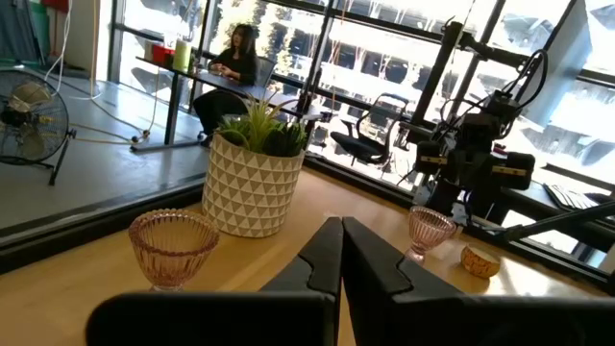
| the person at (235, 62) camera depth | 10.5 ft |
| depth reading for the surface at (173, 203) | 1.4 ft |
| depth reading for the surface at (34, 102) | 6.3 ft |
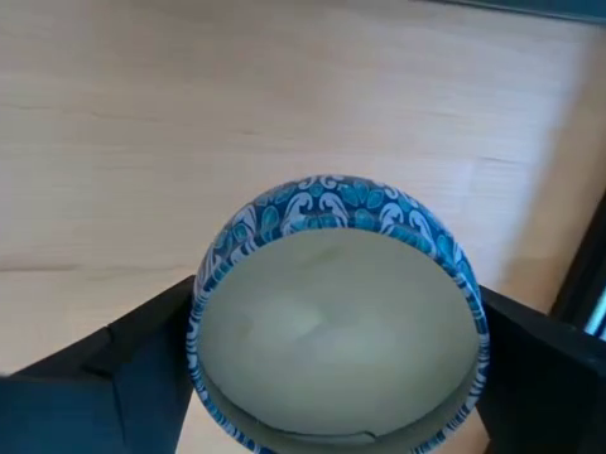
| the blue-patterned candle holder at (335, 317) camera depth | 0.3 ft |
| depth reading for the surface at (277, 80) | 0.4 ft |
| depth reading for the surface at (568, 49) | 0.5 ft |
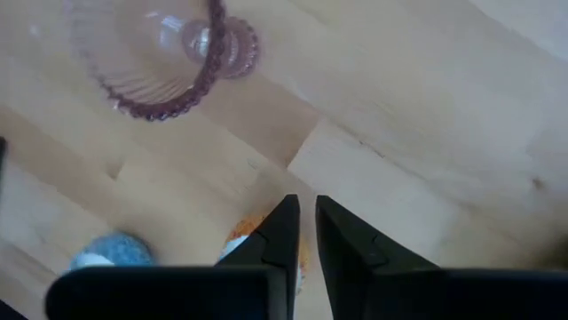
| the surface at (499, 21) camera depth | 0.5 ft |
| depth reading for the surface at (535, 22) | 0.5 ft |
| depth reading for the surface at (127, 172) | 0.8 ft |
